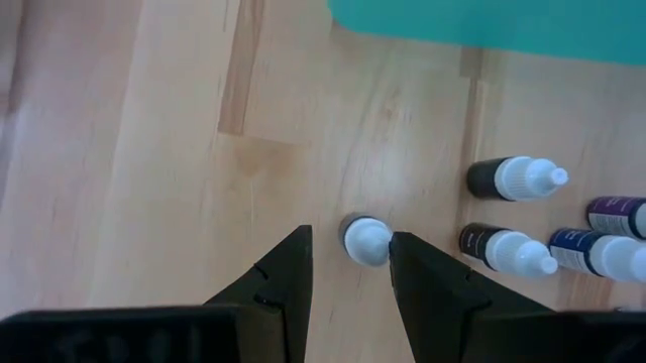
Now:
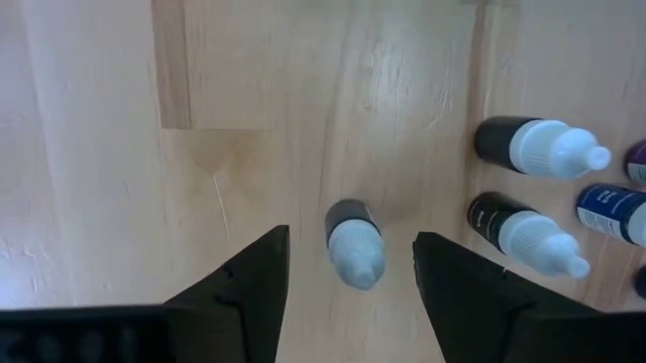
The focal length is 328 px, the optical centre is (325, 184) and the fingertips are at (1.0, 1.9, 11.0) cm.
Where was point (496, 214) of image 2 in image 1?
[482, 234]
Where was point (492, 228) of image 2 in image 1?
[479, 245]
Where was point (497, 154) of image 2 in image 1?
[485, 185]
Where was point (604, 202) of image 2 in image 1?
[570, 239]
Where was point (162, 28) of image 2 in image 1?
[237, 57]
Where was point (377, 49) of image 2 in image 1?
[396, 98]
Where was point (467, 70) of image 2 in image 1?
[463, 123]
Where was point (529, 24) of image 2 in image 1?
[509, 98]
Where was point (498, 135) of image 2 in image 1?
[485, 169]
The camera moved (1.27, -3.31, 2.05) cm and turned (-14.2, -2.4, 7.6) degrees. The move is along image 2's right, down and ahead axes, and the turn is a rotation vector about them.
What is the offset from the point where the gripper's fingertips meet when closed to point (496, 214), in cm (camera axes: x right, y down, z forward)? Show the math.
Same point in image 1: (482, 234)
Lens distortion: small
Without the rotation = (482, 234) rotated by (14.2, 2.4, -7.6) degrees = (499, 130)
Parallax in y = 130 - 214 = -84 px
Pixels from centre = 130 - 184 = -54 px
Depth = (focal length × move down - pixels from centre × move ahead) / parallax = (328 × (-3.31) - (-54) × 2.05) / (-84) = (-1085.68 - (-110.7)) / (-84) = -974.98 / (-84) = 11.6 cm
Right of the camera = (x - centre x) × depth / focal length = (496 - 325) × 11.6 / 328 = 6.0 cm
Down from the camera = (y - centre y) × depth / focal length = (214 - 184) × 11.6 / 328 = 1.1 cm
Offset = (right, down, depth) - fingertips = (6.0, 1.1, 11.6) - (1.0, 1.9, 11.0) = (5.0, -0.8, 0.6) cm
Between the fingers? no
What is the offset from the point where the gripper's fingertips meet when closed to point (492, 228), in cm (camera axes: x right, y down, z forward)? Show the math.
Same point in image 1: (479, 245)
Lens distortion: small
Without the rotation = (479, 245) rotated by (14.2, 2.4, -7.6) degrees = (496, 142)
Parallax in y = 142 - 228 = -86 px
Pixels from centre = 142 - 184 = -42 px
Depth = (focal length × move down - pixels from centre × move ahead) / parallax = (328 × (-3.31) - (-42) × 2.05) / (-86) = (-1085.68 - (-86.1)) / (-86) = -999.58 / (-86) = 11.6 cm
Right of the camera = (x - centre x) × depth / focal length = (492 - 325) × 11.6 / 328 = 5.9 cm
Down from the camera = (y - centre y) × depth / focal length = (228 - 184) × 11.6 / 328 = 1.6 cm
Offset = (right, down, depth) - fingertips = (5.9, 1.6, 11.6) - (1.0, 1.9, 11.0) = (4.9, -0.3, 0.6) cm
Between the fingers? maybe
